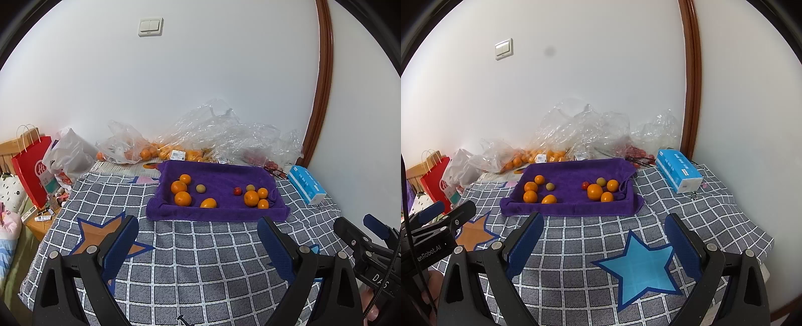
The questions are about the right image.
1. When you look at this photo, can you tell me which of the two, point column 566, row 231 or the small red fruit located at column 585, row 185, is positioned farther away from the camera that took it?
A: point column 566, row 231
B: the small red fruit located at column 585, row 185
B
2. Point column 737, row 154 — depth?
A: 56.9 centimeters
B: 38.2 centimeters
B
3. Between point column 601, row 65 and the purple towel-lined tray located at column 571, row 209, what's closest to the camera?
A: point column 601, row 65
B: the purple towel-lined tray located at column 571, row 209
B
